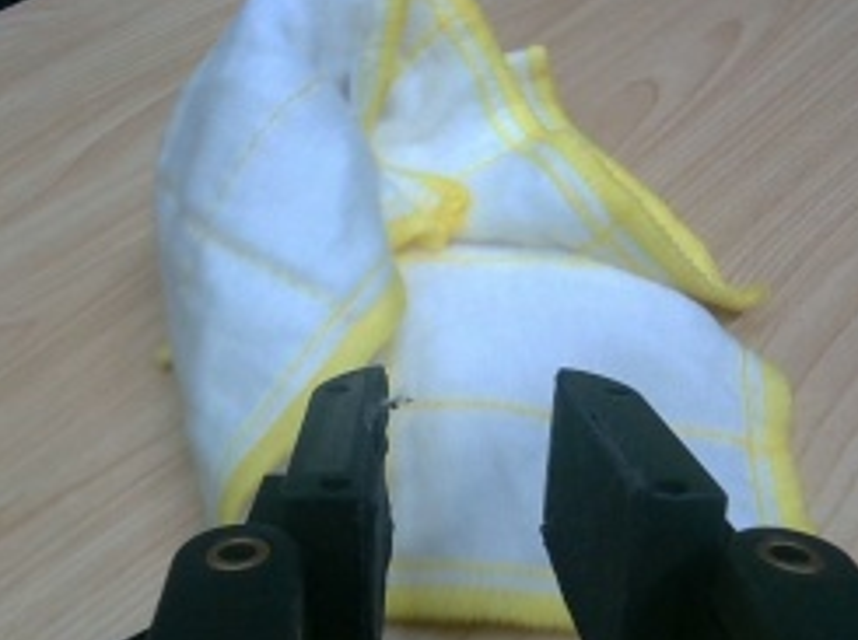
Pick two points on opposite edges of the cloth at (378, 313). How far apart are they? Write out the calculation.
True span ≈ 13.6 cm
Edges: (172, 343), (713, 266)
Span in the image = √((713 − 172)² + (343 − 266)²) = 546 px
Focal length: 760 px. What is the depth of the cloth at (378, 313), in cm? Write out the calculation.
Depth = focal length × true span ÷ span in the image = 760 × 13.6 ÷ 546 = 18.9 cm
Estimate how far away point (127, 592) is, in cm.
17.1
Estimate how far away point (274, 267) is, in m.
0.166
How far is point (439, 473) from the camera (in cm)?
16.5
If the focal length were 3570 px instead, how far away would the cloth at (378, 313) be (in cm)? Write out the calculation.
Depth = focal length × true span ÷ span in the image = 3570 × 13.6 ÷ 546 = 88.9 cm
